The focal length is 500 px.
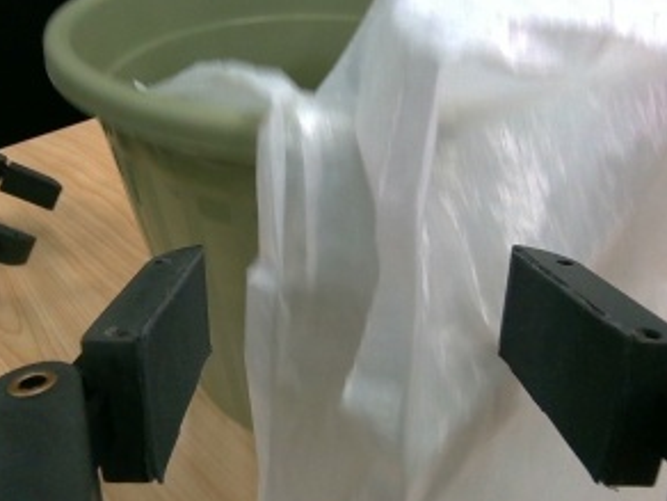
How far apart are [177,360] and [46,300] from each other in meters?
0.31

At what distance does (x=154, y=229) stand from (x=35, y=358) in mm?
180

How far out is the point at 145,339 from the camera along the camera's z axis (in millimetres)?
66

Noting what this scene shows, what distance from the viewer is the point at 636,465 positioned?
0.234ft

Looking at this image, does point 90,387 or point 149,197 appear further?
point 149,197

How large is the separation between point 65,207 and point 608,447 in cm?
45.0

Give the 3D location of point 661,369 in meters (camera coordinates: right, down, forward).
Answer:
(0.044, 0.016, 0.068)

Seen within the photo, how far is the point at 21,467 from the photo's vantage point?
0.159 feet

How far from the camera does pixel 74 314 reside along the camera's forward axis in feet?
1.08

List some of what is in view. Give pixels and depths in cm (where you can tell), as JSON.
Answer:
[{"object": "white plastic bag", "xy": [489, 207]}, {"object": "green bucket", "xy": [172, 172], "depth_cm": 15.1}]

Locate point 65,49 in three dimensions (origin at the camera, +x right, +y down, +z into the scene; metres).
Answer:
(-0.091, -0.068, 0.163)

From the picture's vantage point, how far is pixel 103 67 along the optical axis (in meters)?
0.21

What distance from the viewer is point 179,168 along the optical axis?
0.15 m

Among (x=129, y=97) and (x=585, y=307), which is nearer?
(x=585, y=307)

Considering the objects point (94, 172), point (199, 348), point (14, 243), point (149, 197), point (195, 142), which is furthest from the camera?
point (94, 172)

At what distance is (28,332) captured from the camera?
0.32 metres

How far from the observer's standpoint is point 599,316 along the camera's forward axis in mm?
74
